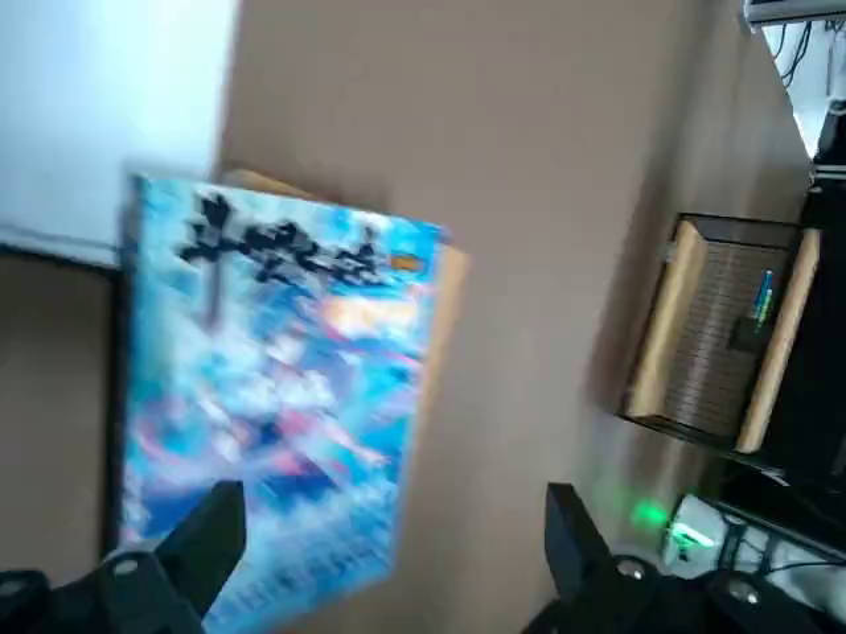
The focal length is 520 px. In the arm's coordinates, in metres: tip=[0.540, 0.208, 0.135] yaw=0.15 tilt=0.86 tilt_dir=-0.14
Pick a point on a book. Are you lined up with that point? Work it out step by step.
Book: at (279, 398)
Going straight down, the gripper lands at: (239, 392)
Gap right in the picture ≈ 0.018 m
Gap up in the picture ≈ -0.010 m
Picture right, in the arm's axes = (cos(yaw), sin(yaw)) = (cos(0.15), sin(0.15)) = (0.989, 0.149)
Picture up, in the arm's axes = (-sin(yaw), cos(yaw)) = (-0.149, 0.989)
Move = gap right × picture right + gap up × picture up = 0.018 × (0.989, 0.149) + (-0.010) × (-0.149, 0.989) = (0.019, -0.007) m
Goal = tip + move = (0.540, 0.208) + (0.019, -0.007) = (0.559, 0.201) m
Distance to move = √(0.019² + (-0.007)²) = 0.02025 m
Lined up (within 0.02 m)? 0.02025 ≥ 0.02, so no
